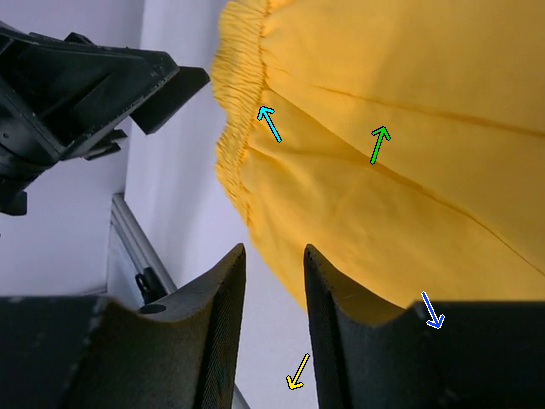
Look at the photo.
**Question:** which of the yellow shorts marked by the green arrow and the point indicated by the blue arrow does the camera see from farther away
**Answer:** the yellow shorts marked by the green arrow

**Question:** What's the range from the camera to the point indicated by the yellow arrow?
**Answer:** approximately 35.2 cm

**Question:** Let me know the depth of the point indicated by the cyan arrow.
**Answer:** approximately 29.6 cm

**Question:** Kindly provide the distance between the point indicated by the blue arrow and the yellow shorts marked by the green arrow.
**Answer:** approximately 19.1 cm

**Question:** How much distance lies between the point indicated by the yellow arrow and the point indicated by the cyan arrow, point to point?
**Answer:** approximately 28.9 cm

